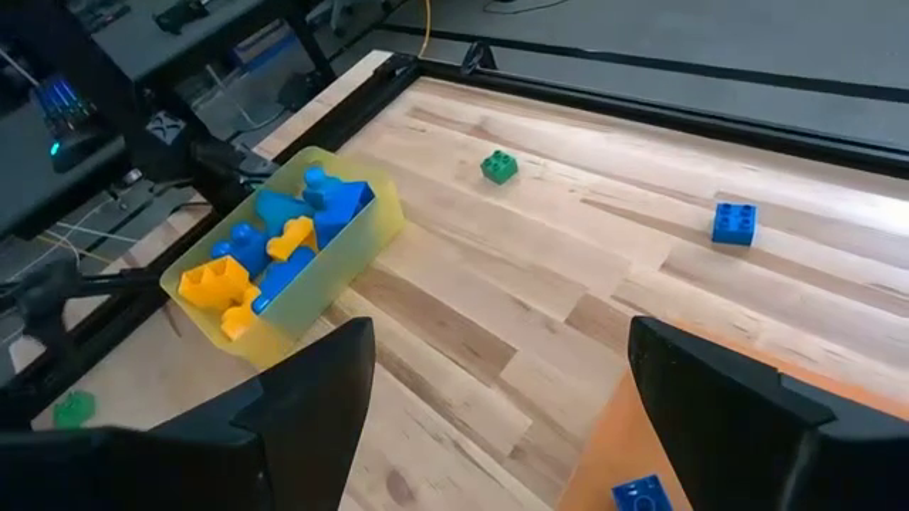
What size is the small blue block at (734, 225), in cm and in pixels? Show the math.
True span ≈ 3.7 cm
Endpoints: (732, 243), (737, 205)
Apparent span = √((737 − 732)² + (243 − 205)²) = 38 px
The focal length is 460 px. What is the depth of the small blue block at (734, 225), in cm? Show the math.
Distance from the camera = focal length × true span / apparent span = 460 × 3.7 / 38 = 44.8 cm
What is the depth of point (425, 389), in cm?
42.8
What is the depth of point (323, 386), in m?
0.076
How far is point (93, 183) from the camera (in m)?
0.888
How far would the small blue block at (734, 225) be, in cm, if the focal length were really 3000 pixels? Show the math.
Distance from the camera = focal length × true span / apparent span = 3000 × 3.7 / 38 = 292.1 cm
